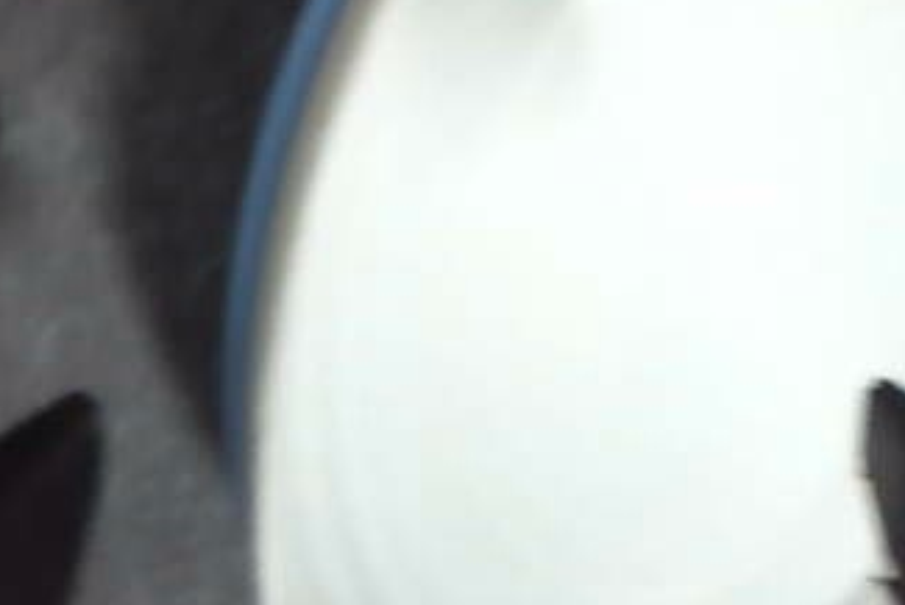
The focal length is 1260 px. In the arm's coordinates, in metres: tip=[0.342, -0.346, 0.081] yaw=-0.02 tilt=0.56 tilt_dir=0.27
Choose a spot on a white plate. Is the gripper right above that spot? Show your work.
White plate: at (778, 46)
Where the gripper would land: (318, 296)
Offset right in the image ~ 0.078 m
Offset up in the image ~ 0.025 m
Image right, in the arm's axes = (cos(yaw), sin(yaw)) = (cos(-0.02), sin(-0.02)) = (1.000, -0.020)
Image up, in the arm's axes = (-sin(yaw), cos(yaw)) = (0.020, 1.000)
Move = offset right * image right + offset up * image up = 0.078 * (1.000, -0.020) + 0.025 * (0.020, 1.000) = (0.079, 0.023) m
Target = tip + move = (0.342, -0.346) + (0.079, 0.023) = (0.421, -0.323) m
Distance to move = sqrt(0.079**2 + 0.023**2) = 0.082 m
Lined up (within 0.02 m)? 0.082 >= 0.02, so no
